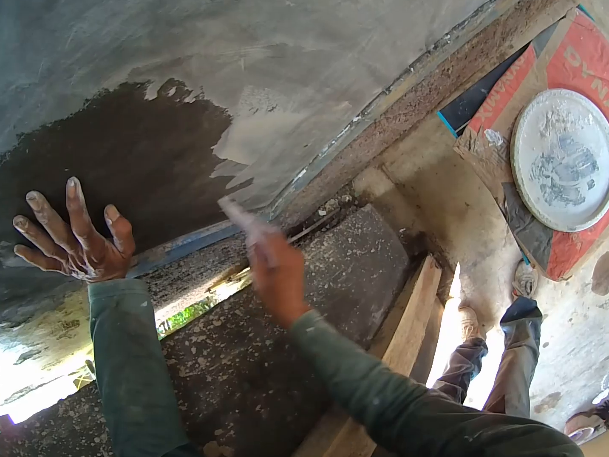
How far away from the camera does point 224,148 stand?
27.9 cm

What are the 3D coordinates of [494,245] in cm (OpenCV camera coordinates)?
(69.7, 6.6, 78.2)

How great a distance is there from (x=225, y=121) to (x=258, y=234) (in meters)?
0.174

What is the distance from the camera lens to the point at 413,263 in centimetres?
90.2

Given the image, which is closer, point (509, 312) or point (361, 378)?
point (361, 378)

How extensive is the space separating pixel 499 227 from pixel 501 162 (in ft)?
1.542

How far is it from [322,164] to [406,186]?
49.2 cm

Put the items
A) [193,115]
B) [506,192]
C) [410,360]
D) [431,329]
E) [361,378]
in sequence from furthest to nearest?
[431,329]
[410,360]
[506,192]
[361,378]
[193,115]

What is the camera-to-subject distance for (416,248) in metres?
0.939

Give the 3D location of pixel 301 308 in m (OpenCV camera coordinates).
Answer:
(-0.004, 0.114, 0.363)

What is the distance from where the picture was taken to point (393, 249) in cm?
92.1

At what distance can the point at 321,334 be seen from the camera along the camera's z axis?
347mm

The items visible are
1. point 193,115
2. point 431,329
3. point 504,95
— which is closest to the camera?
point 193,115

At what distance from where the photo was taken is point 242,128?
0.869 feet

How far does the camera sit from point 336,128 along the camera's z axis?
0.449m

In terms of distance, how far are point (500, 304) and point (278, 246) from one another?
0.970 meters

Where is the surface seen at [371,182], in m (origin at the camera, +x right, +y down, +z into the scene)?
(0.256, -0.178, 0.976)

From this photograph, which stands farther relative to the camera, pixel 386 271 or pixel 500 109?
pixel 386 271

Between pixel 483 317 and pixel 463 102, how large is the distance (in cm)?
85.8

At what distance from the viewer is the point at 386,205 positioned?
3.192 ft

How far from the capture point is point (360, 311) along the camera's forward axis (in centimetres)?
63.0

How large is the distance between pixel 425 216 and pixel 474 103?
545mm
